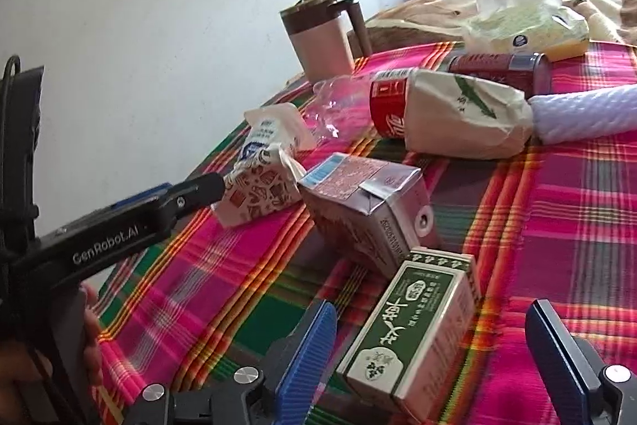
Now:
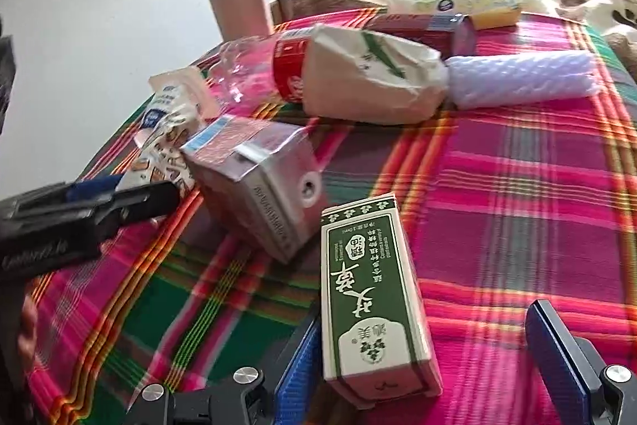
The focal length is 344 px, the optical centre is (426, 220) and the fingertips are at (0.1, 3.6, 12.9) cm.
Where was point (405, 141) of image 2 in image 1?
[500, 175]
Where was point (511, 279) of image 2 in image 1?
[595, 296]
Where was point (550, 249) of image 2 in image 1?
[627, 269]
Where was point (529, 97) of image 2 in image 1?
[605, 130]
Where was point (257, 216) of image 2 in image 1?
[383, 244]
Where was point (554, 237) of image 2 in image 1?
[631, 259]
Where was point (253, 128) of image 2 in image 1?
[372, 167]
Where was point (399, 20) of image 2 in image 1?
[482, 60]
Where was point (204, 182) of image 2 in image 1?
[321, 212]
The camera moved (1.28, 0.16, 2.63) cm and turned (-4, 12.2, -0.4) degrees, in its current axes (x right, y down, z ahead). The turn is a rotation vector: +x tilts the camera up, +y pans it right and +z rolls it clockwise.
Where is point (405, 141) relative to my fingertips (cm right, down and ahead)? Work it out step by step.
In image 1: (500, 175)
Lens distortion: too large to triangulate
Depth by eye ≈ 20.4 cm
Right of the camera = (x − centre x) × depth / focal length = (405 − 426) × 20.4 / 344 = -1.2 cm
Down from the camera = (y − centre y) × depth / focal length = (141 − 220) × 20.4 / 344 = -4.7 cm
Offset = (right, down, depth) − fingertips = (-1.2, -4.7, 20.4) − (0.1, 3.6, 12.9) = (-1.3, -8.3, 7.5) cm
Between the fingers? no
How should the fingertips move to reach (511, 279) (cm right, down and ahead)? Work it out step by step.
In image 1: (595, 296)
Lens distortion: too large to triangulate
Depth by eye ≈ 13.8 cm
Right of the camera = (x − centre x) × depth / focal length = (511 − 426) × 13.8 / 344 = 3.4 cm
Down from the camera = (y − centre y) × depth / focal length = (279 − 220) × 13.8 / 344 = 2.4 cm
Offset = (right, down, depth) − fingertips = (3.4, 2.4, 13.8) − (0.1, 3.6, 12.9) = (3.3, -1.2, 0.9) cm
Between the fingers? maybe
